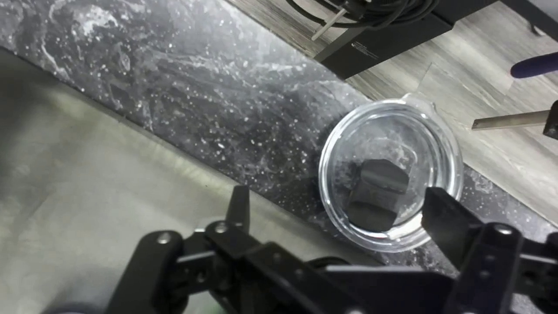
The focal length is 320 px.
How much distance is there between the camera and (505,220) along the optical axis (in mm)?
222

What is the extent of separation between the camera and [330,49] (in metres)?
0.71

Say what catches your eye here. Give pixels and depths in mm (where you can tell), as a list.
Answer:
- clear lid (389,172)
- counter (209,104): 177 mm

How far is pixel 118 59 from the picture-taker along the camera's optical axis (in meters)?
0.17

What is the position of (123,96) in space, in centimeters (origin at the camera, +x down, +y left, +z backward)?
(-3.3, 8.1, -16.8)

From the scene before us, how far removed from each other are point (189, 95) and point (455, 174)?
0.526ft

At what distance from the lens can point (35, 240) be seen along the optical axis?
0.30m

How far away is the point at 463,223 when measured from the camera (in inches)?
5.02

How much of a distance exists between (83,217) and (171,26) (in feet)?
0.74

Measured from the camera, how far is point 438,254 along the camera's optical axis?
21.2cm

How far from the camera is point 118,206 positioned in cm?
30.9

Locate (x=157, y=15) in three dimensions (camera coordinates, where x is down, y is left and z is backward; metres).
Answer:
(-0.076, 0.064, -0.170)

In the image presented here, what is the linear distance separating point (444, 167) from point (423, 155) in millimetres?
14

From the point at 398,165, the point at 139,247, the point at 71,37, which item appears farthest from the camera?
the point at 398,165

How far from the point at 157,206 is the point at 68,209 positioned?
0.267ft

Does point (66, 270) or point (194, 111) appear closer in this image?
point (194, 111)

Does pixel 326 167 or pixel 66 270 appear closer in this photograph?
pixel 326 167

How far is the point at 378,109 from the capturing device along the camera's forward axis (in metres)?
0.18
